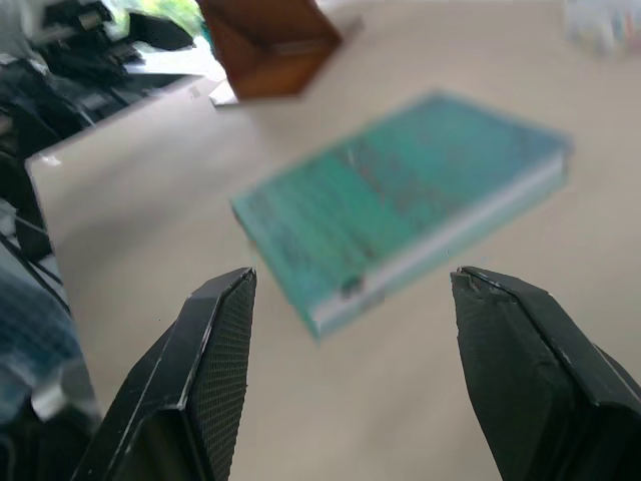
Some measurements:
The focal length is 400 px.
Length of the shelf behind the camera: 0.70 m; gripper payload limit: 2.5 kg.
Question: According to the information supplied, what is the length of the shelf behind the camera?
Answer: 0.70 m

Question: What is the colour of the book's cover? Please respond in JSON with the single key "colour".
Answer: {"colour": "teal"}

Question: Where along the depth axis is the point at x=482, y=361, counting from the camera? Reply in plain English.
Answer: I'd say 3.3 inches.

Question: From the camera, how far is the teal book at x=401, y=201? Reply in plain English.
Answer: Approximately 12.2 inches.

Question: Please give distance of the point at x=518, y=174 from the teal book at x=401, y=201. Reply in plain English.
Answer: About 3.4 inches.

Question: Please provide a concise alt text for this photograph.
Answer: A robot gripper is poised in front of a book lying on a pale tabletop.

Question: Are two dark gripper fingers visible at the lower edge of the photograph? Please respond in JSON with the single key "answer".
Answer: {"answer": "yes"}

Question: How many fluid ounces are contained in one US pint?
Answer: One US pint contains 16 US fluid ounces.

